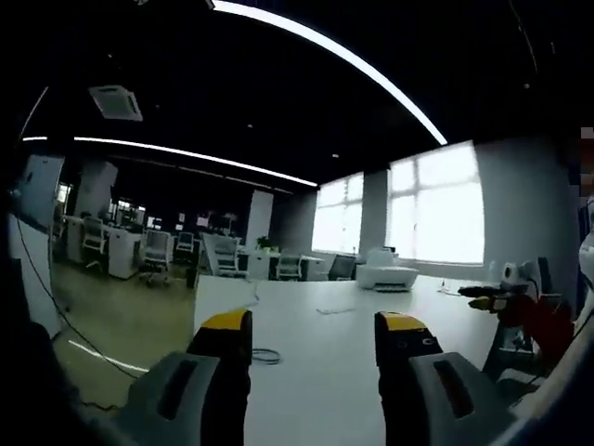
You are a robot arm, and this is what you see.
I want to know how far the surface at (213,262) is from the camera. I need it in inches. It's 51.6 inches away.
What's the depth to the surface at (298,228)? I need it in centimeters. Approximately 547.4 centimeters.
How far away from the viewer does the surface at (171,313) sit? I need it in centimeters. Roughly 168.6 centimeters from the viewpoint.
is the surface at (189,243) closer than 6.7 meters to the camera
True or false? True
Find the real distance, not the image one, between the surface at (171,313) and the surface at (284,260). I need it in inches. That's roughly 84.7 inches.
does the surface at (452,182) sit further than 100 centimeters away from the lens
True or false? True
